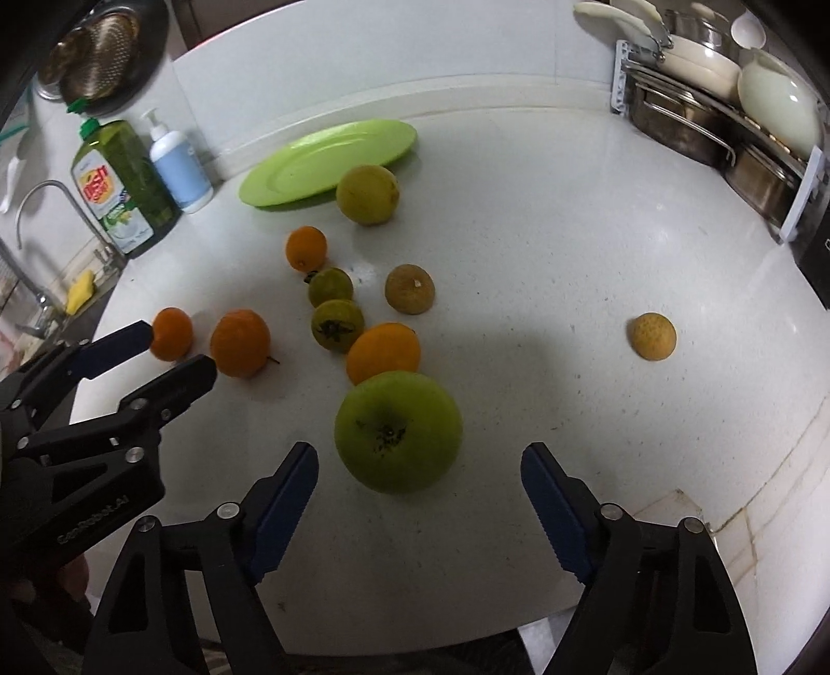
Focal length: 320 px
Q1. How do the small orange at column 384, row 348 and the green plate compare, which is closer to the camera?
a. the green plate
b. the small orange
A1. b

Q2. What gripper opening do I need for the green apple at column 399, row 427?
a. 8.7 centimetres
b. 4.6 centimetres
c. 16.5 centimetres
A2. b

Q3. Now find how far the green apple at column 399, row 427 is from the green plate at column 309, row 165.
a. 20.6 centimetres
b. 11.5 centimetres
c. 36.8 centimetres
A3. c

